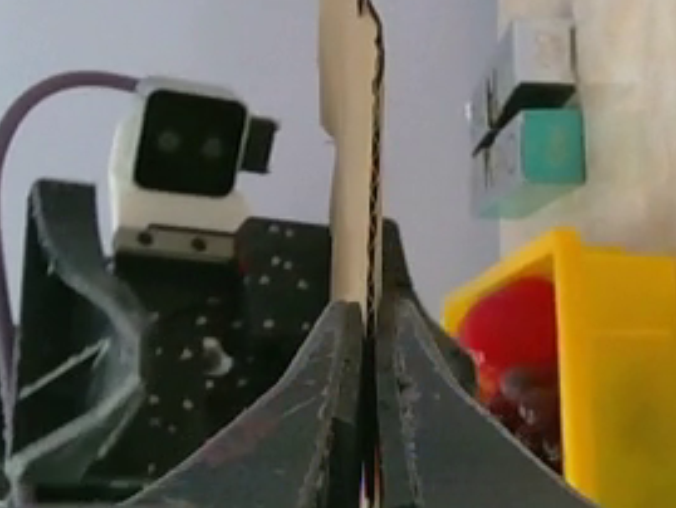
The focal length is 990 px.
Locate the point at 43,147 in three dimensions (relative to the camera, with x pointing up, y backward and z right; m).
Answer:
(0.099, -0.920, -0.270)

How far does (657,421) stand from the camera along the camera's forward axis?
0.448 m

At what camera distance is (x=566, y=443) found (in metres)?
0.438

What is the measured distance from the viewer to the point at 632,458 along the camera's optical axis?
443mm

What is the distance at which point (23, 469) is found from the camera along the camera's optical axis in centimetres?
29.5

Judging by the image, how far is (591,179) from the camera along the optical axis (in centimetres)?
59.9

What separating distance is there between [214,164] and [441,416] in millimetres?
299

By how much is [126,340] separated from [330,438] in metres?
0.180

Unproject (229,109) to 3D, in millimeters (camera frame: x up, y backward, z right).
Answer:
(56, -384, -42)

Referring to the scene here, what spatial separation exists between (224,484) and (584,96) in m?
0.570

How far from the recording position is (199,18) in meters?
0.920

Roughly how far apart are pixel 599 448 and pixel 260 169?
0.636 feet

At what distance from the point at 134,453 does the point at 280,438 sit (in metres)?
0.239

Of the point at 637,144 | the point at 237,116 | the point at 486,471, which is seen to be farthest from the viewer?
the point at 637,144

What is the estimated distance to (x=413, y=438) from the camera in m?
0.093

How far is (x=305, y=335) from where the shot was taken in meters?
0.360

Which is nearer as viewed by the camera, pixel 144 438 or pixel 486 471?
pixel 486 471

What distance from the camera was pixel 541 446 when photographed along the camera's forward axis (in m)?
0.474

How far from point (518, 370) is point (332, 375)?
0.387 meters

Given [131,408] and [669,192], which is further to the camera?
[669,192]

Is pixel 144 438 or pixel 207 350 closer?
pixel 144 438

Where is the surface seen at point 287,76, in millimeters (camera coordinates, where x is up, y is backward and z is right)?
(167, -923, -46)

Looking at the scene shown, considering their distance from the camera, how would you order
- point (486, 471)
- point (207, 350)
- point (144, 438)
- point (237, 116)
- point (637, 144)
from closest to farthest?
1. point (486, 471)
2. point (144, 438)
3. point (207, 350)
4. point (237, 116)
5. point (637, 144)
